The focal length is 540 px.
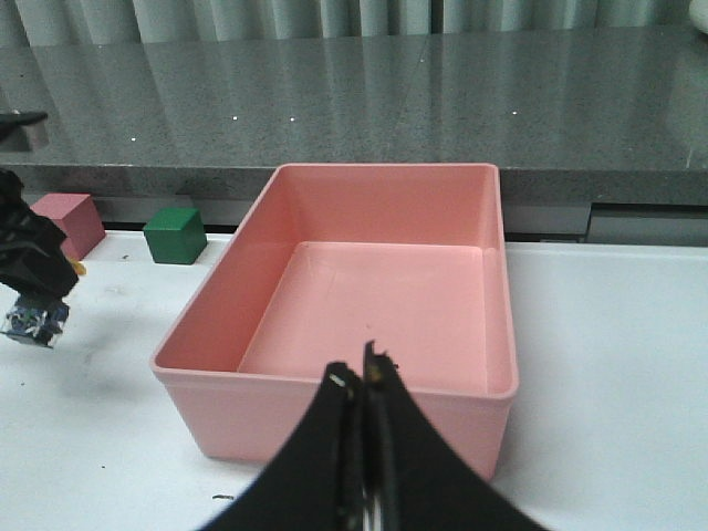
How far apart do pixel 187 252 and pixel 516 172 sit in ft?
1.258

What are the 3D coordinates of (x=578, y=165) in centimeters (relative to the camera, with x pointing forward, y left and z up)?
(58.2, -24.1, 9.3)

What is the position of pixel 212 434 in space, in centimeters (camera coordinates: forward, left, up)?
(39.7, 10.0, -13.1)

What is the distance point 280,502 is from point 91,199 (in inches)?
27.78

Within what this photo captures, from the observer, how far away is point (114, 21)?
1263 millimetres

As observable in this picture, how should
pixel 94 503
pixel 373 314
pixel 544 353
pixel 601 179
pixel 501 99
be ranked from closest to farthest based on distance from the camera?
pixel 94 503, pixel 544 353, pixel 373 314, pixel 601 179, pixel 501 99

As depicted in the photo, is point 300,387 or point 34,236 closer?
point 300,387

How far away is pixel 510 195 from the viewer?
0.607 meters

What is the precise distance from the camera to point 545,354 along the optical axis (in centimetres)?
48.6

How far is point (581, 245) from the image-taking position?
2.042 feet

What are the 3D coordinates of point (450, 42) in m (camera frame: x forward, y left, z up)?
(1.059, -0.193, 0.406)

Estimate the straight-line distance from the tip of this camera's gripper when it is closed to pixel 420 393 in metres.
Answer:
0.221

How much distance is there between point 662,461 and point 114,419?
0.426 metres

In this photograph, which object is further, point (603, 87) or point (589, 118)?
point (603, 87)

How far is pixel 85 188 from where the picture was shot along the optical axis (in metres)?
0.699

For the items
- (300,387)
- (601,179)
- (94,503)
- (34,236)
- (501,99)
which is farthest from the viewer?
(501,99)

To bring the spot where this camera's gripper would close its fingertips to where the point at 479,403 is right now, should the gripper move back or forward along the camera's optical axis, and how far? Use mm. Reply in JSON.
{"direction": "forward", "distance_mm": 208}

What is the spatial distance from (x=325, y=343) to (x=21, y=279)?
25.7cm

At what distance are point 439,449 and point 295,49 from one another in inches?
44.10

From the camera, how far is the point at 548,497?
1.235 ft

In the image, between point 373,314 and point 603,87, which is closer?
point 373,314

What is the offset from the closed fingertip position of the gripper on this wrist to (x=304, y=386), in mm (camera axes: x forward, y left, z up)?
(227, 32, -52)

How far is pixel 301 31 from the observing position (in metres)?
1.195

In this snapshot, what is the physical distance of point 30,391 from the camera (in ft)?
1.631

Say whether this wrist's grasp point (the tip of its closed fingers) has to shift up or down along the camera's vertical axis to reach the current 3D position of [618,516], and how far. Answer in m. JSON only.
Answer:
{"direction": "down", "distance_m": 0.141}

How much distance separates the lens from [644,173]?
563 mm

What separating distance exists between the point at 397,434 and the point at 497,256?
39.8 cm
